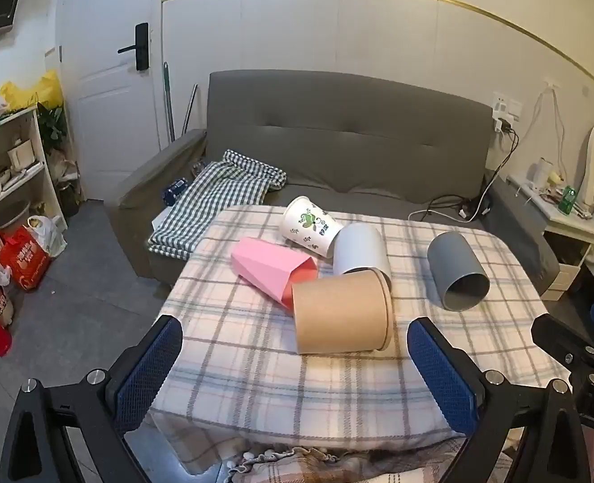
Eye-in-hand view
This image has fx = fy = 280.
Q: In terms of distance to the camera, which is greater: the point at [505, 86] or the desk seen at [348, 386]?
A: Probably the point at [505, 86].
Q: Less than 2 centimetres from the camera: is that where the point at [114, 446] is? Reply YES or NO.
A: NO
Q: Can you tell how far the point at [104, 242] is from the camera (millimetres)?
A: Roughly 1204 millimetres.
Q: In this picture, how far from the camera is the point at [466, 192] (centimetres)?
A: About 95 centimetres from the camera.
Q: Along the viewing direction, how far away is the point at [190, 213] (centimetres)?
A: 80 centimetres, roughly.
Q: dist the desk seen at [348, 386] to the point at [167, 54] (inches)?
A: Looks like 55 inches.
